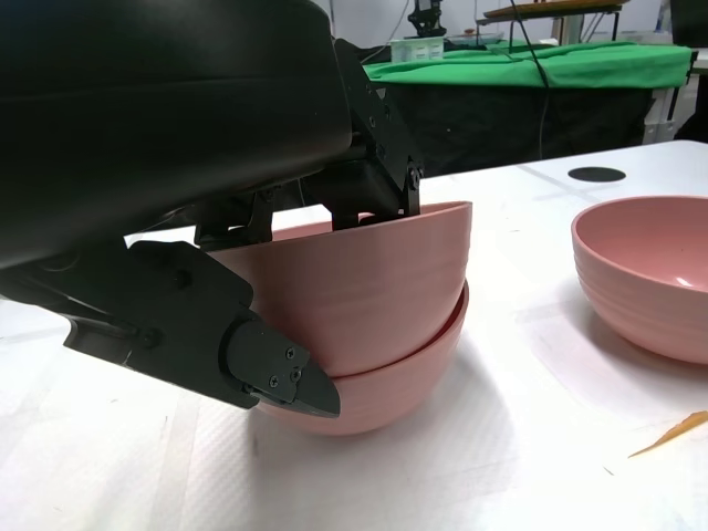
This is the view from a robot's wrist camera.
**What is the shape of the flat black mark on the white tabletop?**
The flat black mark appears oval in shape.

**Which one is more in the foreground, the spot at (521, 445) or the green-covered table at (531, 66)?**
spot at (521, 445)

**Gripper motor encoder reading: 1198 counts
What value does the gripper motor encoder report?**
1198 counts

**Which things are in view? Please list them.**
Black gripper, pink bowls, white table, green cloth, cables

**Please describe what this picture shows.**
A black robotic gripper holds a pink bowl that sits inside another pink bowl on a white table, with a further pink bowl to the right and a green-covered table in the background.

**What distance separates the spot at (320, 258) from the green-covered table at (531, 66), in inches? Leave out the unit.**
35

